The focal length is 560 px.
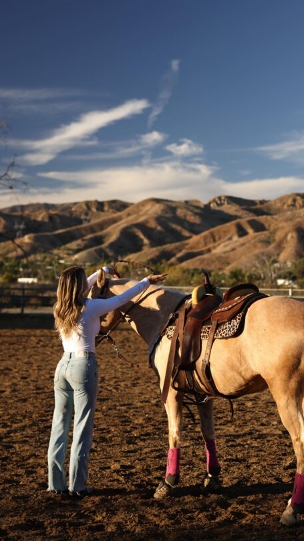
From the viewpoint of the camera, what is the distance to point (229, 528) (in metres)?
3.68

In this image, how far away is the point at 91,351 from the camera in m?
4.35

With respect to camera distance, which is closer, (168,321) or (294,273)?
(168,321)

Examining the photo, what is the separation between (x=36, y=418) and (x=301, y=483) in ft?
14.6

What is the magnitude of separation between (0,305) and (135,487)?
20.5 m

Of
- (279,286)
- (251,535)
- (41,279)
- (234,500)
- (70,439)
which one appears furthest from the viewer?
(41,279)

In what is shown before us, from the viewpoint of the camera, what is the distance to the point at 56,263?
78.0 m

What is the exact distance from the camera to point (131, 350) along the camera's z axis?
48.5ft

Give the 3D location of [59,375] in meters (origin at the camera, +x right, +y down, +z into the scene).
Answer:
(-0.72, 0.82, 4.36)

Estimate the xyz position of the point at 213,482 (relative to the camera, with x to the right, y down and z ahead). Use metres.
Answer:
(0.50, 1.71, 4.52)

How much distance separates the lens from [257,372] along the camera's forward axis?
3953 mm

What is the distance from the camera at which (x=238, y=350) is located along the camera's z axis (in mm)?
4048

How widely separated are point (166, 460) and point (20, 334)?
537 inches

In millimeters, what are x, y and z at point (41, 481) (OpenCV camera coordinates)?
(-959, 1828, 4869)

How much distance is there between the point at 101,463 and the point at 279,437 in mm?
2154

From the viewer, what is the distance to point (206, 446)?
4655 millimetres

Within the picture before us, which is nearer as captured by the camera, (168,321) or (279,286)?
(168,321)

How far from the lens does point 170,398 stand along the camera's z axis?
4461 mm

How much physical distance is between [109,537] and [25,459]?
88.2 inches

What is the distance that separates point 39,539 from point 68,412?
3.48 ft

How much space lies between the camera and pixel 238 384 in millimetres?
4147

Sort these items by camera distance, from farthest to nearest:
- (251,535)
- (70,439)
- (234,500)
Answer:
(70,439), (234,500), (251,535)

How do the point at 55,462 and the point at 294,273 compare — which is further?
the point at 294,273
